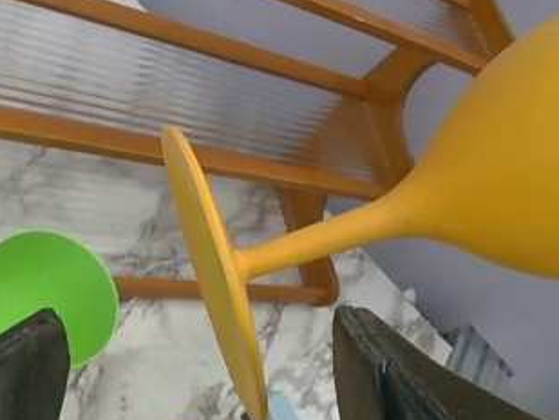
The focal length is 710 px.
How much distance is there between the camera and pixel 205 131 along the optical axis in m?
0.625

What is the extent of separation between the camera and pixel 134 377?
579 mm

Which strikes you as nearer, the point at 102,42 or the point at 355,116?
the point at 102,42

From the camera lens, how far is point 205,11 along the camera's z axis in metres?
0.818

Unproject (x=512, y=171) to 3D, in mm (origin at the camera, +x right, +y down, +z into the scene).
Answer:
(57, -9, 177)

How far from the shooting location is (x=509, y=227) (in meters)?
0.182

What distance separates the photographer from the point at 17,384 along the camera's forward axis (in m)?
0.107

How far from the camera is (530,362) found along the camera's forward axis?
0.896 metres

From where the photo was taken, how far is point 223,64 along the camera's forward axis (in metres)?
0.654

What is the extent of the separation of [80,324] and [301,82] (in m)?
0.358

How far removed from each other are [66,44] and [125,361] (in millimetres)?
262

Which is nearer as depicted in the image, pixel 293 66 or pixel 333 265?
pixel 293 66

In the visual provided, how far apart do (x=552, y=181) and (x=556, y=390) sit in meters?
0.809

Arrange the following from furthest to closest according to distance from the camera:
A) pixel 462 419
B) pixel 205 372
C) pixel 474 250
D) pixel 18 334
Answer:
pixel 205 372, pixel 474 250, pixel 18 334, pixel 462 419

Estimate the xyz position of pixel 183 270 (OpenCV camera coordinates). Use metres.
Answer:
(-0.092, 0.058, 0.670)

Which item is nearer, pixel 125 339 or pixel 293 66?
pixel 125 339

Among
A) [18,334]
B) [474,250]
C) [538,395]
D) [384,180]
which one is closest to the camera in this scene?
[18,334]

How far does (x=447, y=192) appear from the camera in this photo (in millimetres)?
185

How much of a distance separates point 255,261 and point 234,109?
492 millimetres

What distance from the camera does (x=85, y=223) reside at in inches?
24.61

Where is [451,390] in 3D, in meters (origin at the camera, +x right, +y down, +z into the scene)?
(0.023, 0.025, 0.098)

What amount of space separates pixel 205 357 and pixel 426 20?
0.351 metres

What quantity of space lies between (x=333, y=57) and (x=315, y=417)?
0.375m
